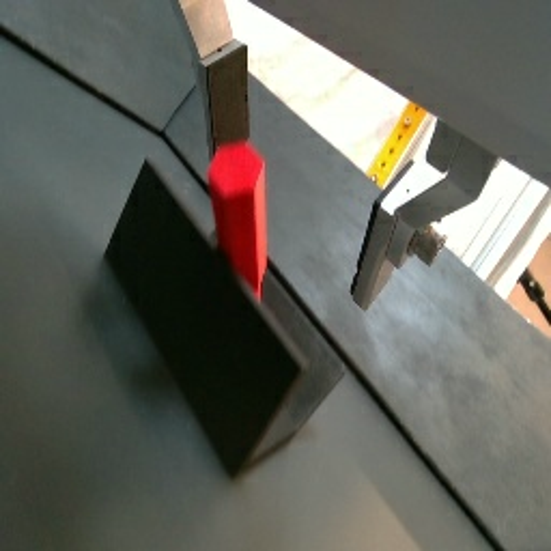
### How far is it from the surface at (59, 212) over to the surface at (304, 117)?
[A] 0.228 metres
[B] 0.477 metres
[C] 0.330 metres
B

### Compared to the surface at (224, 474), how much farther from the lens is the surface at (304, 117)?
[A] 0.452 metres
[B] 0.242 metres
A

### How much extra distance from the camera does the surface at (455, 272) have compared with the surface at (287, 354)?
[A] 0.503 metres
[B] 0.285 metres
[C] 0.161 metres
B

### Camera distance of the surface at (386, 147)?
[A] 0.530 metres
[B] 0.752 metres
A

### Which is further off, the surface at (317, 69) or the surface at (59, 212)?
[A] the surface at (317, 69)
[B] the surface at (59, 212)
A

